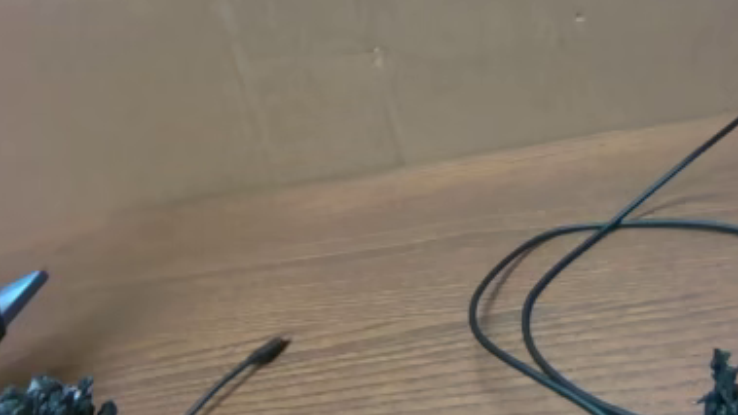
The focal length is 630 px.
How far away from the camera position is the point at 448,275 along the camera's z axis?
18.12 inches

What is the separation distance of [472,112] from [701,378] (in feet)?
1.180

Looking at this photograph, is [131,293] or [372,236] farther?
[131,293]

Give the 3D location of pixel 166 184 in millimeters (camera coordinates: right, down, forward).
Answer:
(-236, -28, 750)

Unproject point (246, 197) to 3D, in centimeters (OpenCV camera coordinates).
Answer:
(-13.5, -1.1, 71.0)

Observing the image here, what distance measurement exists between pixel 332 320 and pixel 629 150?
0.983 ft

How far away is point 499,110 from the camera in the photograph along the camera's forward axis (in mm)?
610

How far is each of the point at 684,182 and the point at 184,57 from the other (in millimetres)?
498

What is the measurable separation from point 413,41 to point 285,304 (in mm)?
279

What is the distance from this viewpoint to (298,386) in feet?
1.322

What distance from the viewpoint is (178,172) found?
0.738 metres

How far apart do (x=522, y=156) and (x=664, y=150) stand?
0.418ft

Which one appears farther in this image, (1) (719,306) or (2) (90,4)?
(2) (90,4)

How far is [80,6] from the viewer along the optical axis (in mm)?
667

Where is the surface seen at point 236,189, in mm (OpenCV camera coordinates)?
(-150, -21, 730)

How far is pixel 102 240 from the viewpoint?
720 millimetres

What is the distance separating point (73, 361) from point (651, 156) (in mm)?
501

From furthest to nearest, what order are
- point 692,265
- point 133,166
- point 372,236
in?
1. point 133,166
2. point 372,236
3. point 692,265

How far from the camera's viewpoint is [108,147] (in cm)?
74.6

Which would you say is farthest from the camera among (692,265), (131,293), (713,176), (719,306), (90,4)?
(90,4)

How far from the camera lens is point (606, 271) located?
0.411 meters

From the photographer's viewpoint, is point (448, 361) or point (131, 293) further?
point (131, 293)

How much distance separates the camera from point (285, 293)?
508 mm
